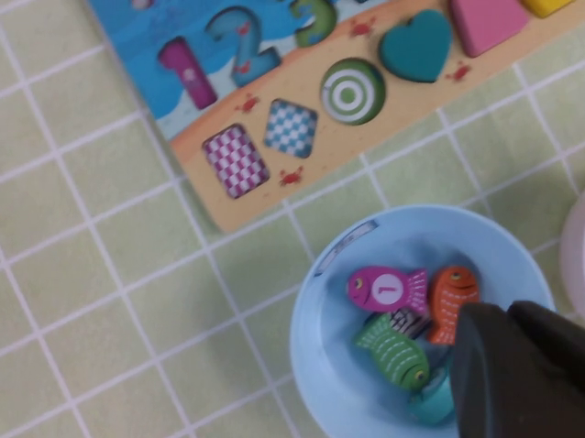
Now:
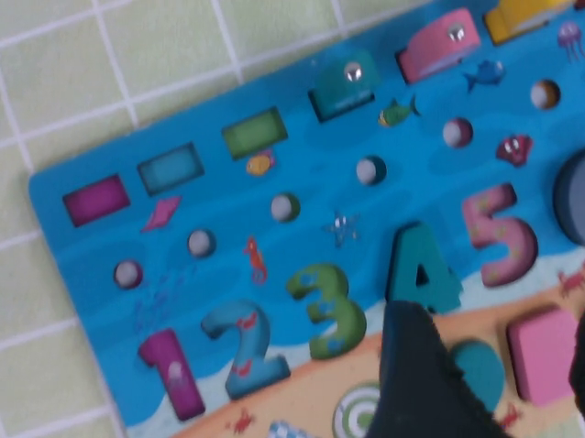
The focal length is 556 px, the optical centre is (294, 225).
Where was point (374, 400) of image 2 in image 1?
[353, 79]
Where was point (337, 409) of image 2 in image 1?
[323, 87]
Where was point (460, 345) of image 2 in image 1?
[414, 16]
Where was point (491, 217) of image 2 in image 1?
out of view
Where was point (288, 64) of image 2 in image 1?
out of view
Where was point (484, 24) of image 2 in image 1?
out of view
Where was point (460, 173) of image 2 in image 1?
out of view
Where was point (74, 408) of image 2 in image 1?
[112, 114]
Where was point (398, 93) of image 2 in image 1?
out of view
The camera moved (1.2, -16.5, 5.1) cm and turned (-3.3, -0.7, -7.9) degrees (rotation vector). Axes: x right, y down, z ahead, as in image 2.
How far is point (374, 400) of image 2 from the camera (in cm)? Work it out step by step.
Match in image 1: (353, 79)
Lens distortion: small
Corrected for the turn = (353, 79) rotated by (3.3, 0.7, 7.9) degrees = (383, 54)
Parallax in y = 54 - 400 = -346 px
Pixels from centre = 54 - 225 = -171 px
Depth = (focal length · move down - pixels from centre · move ahead) / parallax = (556 · (-16.5) - (-171) · 5.1) / (-346) = (-9174 - (-872.1)) / (-346) = -8301.9 / (-346) = 24.0 cm
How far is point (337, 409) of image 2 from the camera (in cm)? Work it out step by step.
Match in image 1: (323, 87)
Lens distortion: small
Corrected for the turn = (323, 87) rotated by (3.3, 0.7, 7.9) degrees = (352, 58)
Parallax in y = 58 - 409 = -351 px
Pixels from centre = 58 - 225 = -167 px
Depth = (focal length · move down - pixels from centre · move ahead) / parallax = (556 · (-16.5) - (-167) · 5.1) / (-351) = (-9174 - (-851.7)) / (-351) = -8322.3 / (-351) = 23.7 cm
